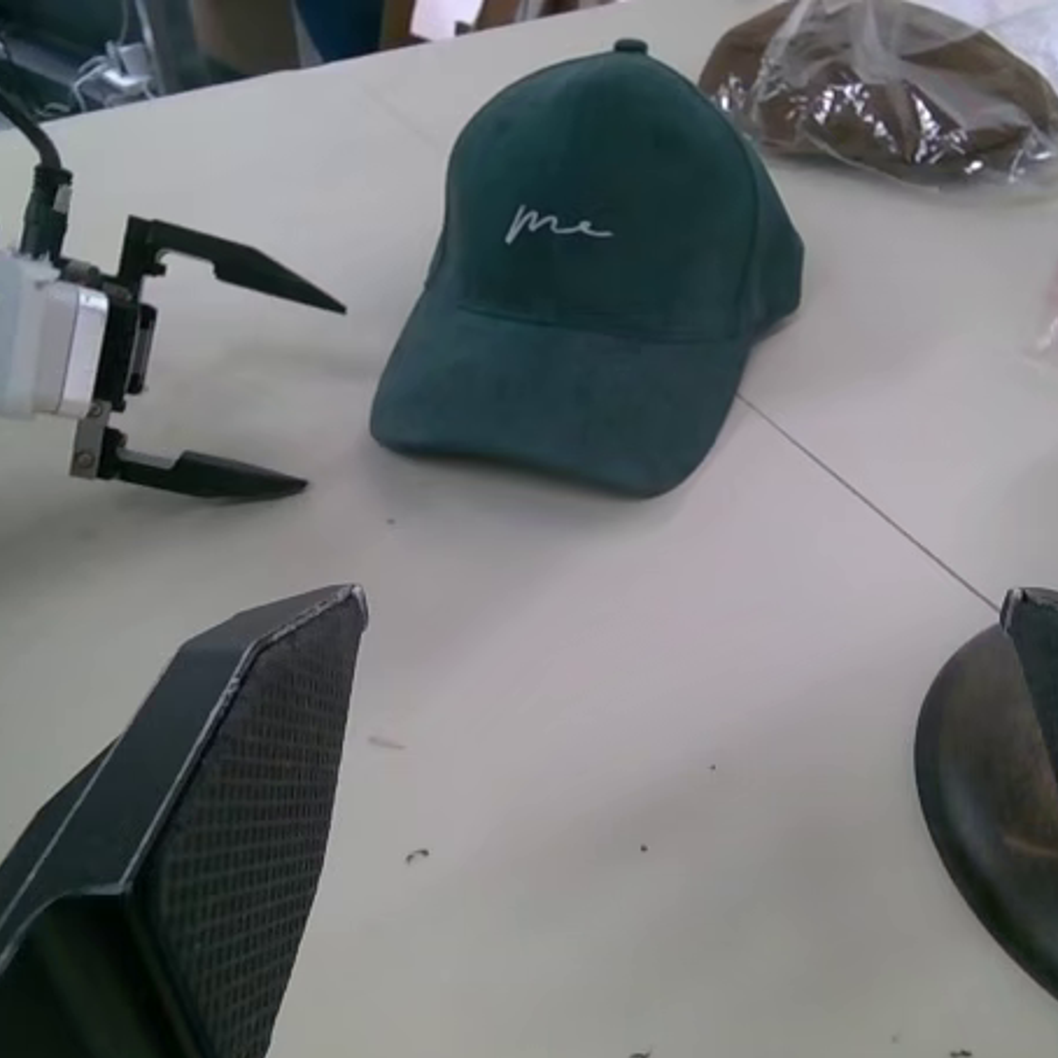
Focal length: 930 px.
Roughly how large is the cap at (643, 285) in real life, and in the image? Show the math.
Real size ≈ 16.7 cm
Edges: (445, 222), (772, 326)
Size in the image = √((772 − 445)² + (326 − 222)²) = 343 px
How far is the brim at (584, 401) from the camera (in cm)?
41.3
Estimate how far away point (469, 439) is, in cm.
37.7
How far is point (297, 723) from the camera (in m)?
0.08
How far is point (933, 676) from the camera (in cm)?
32.5
